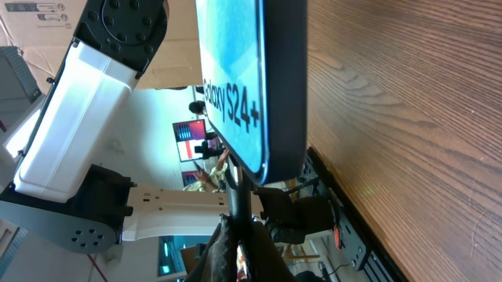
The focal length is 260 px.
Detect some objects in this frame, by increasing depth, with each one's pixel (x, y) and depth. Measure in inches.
1. brown cardboard box: [42, 30], 25.9 in
2. computer monitor: [188, 135], 122.8 in

